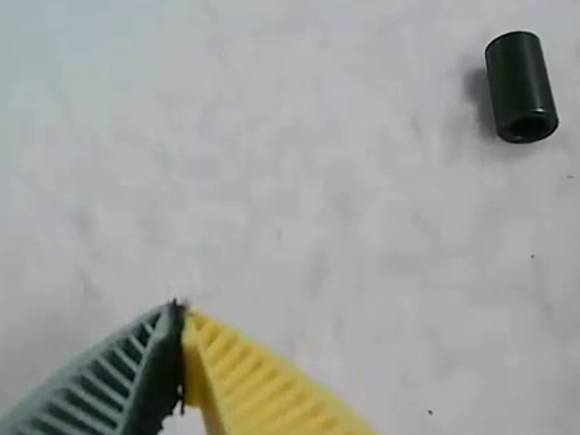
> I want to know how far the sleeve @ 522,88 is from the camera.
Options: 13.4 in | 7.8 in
7.8 in
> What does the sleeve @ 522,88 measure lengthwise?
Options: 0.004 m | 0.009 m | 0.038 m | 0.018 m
0.038 m
